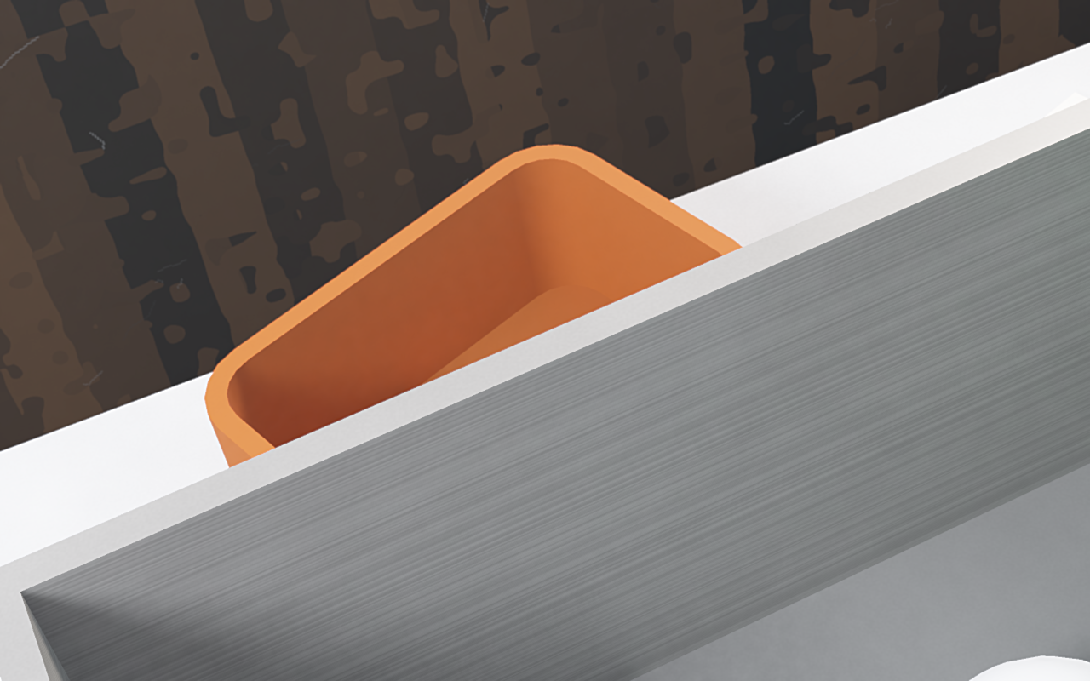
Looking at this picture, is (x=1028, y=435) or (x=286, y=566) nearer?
(x=286, y=566)

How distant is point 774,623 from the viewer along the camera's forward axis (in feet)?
1.574

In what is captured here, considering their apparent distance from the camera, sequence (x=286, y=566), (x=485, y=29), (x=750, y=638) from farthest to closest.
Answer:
(x=485, y=29) → (x=750, y=638) → (x=286, y=566)

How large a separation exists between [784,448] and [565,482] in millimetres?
56

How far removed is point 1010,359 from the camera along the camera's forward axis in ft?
1.495

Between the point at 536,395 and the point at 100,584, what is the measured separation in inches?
3.65

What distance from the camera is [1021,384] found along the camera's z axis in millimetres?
464

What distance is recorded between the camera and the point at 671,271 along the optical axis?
20.71 inches

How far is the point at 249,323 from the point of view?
2.787ft

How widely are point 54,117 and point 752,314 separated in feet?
1.368

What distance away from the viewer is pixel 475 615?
0.432 meters

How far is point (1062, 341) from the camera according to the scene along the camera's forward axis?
46.0 centimetres

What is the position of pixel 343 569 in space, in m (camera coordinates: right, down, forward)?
(-0.041, 0.047, 0.403)

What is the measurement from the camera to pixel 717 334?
1.330 ft

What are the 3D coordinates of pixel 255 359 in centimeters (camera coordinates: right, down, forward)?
(-7.4, 0.5, 49.9)

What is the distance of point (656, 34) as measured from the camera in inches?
32.58

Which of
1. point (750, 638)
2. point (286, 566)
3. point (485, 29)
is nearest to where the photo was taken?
point (286, 566)

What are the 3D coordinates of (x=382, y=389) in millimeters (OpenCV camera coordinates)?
(-45, 14, 540)

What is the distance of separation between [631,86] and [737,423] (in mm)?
433

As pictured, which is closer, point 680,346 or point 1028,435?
point 680,346

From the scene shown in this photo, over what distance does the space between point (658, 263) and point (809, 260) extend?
5.05 inches

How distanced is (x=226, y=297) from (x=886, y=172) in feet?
1.127

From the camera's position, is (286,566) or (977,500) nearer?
(286,566)
